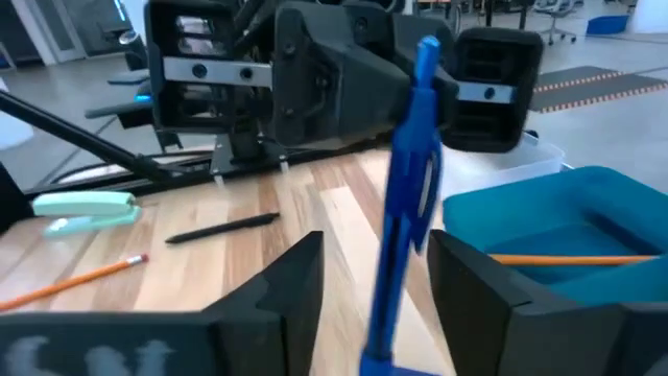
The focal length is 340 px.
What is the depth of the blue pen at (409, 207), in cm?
9.3
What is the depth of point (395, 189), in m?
0.097
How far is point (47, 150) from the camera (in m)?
3.060
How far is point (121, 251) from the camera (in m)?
0.419
